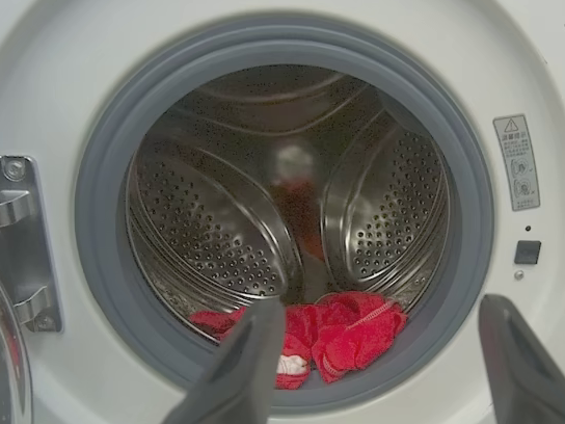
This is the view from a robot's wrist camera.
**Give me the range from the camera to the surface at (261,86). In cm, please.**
72.4 centimetres

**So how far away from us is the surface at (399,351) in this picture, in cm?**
45.7 centimetres

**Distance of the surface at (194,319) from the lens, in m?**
0.572 metres

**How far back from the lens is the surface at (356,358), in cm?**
47.6 centimetres

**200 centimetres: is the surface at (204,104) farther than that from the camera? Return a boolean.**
false

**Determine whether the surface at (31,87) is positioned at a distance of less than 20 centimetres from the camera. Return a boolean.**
false

